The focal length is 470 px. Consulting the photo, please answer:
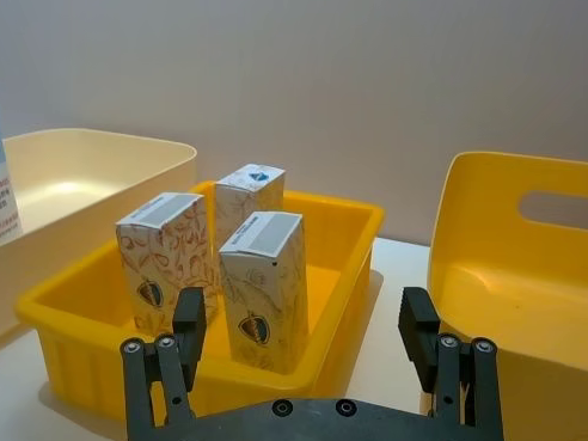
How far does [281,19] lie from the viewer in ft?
1.561

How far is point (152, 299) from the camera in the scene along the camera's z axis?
1.013 feet

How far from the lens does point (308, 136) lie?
0.516 metres

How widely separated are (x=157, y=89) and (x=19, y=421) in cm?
39.9

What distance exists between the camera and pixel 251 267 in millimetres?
262

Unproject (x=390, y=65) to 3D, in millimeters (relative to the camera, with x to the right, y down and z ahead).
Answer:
(94, -152, 457)

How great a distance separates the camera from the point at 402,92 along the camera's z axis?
1.521 feet

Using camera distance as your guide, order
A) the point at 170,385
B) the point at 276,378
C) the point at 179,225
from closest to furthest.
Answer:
the point at 170,385
the point at 276,378
the point at 179,225

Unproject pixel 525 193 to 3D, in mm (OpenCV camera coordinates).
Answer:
(204, -25, 420)

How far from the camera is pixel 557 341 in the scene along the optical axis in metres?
0.372

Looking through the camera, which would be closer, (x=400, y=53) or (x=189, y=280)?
(x=189, y=280)

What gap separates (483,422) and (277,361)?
0.557 feet

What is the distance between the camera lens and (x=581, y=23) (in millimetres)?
394

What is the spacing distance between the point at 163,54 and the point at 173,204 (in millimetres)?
297

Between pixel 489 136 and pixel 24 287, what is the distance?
42.3 centimetres

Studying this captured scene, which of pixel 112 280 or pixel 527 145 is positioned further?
pixel 527 145

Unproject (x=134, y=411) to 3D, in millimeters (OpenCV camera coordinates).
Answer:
(-44, 53, 128)

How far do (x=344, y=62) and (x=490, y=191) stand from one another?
18.8 cm

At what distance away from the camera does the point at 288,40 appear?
481 millimetres

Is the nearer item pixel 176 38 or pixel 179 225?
pixel 179 225

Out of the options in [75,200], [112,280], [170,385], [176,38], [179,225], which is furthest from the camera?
[75,200]

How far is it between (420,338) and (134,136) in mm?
513

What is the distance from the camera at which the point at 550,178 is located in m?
0.409
